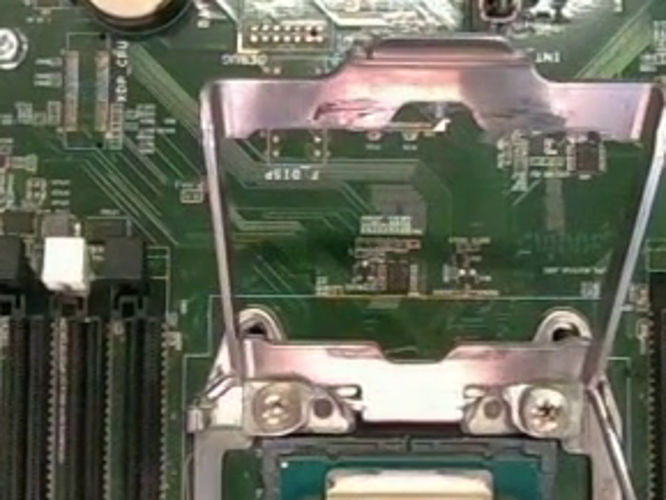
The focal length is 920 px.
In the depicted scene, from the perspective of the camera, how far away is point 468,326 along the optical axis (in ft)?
0.540

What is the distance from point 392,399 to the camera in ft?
0.521

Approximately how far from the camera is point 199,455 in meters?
0.162

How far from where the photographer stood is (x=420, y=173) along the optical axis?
0.166 metres

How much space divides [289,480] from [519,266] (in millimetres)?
55

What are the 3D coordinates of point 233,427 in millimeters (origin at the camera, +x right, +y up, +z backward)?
(-17, -31, -162)

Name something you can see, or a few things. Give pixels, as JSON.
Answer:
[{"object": "cpu cover", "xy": [439, 100]}]

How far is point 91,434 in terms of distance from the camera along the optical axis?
16.3 centimetres

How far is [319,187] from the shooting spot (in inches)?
6.53

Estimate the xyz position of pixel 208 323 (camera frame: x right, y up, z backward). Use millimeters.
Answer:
(-22, -13, -165)

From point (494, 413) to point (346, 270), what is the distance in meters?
0.036

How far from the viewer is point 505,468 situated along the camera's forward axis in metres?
0.160

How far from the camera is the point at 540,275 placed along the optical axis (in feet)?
0.541
